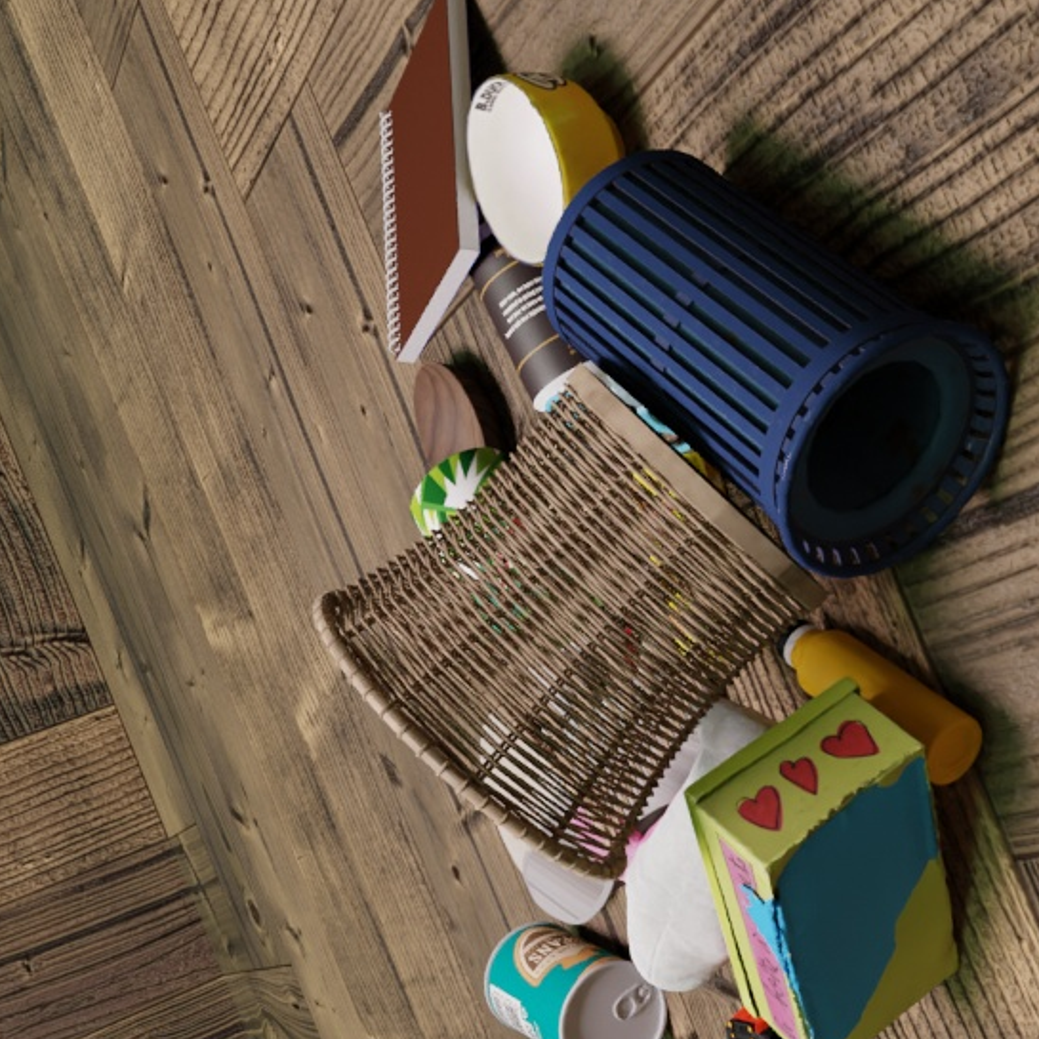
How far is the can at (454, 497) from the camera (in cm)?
125.2
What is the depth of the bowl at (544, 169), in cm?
109.3
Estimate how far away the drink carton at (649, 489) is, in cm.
113.5
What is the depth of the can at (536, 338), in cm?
116.4
